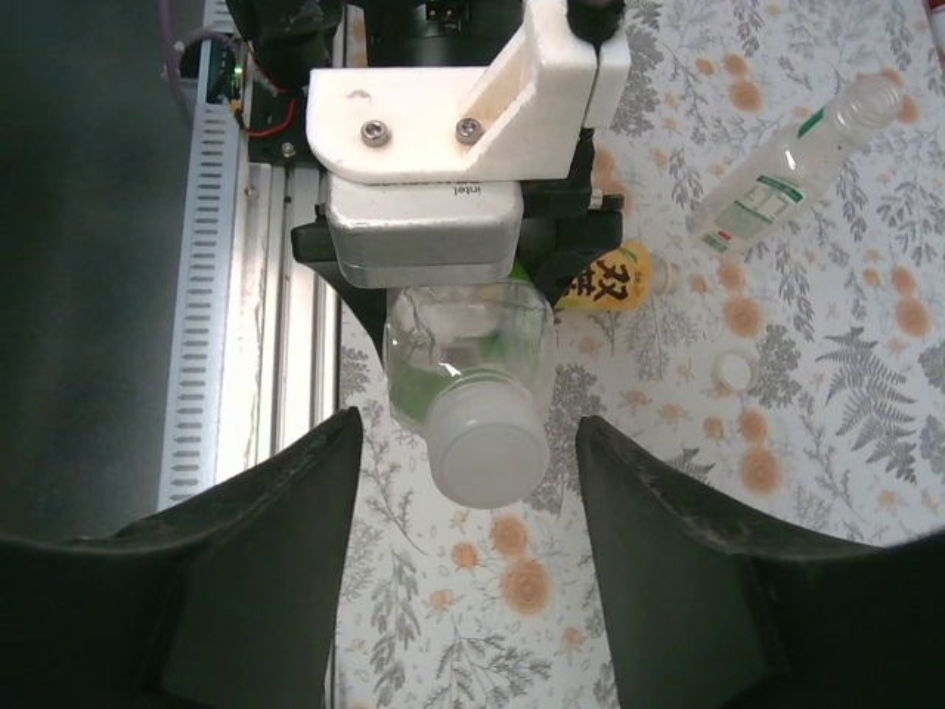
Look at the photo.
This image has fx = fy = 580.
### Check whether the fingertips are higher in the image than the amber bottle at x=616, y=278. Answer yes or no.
no

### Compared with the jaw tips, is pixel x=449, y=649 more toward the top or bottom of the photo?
bottom

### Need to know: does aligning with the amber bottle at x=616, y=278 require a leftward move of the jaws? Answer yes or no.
no

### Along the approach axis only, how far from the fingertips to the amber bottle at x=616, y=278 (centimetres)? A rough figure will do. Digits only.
28

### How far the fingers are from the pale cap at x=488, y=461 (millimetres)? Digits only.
10

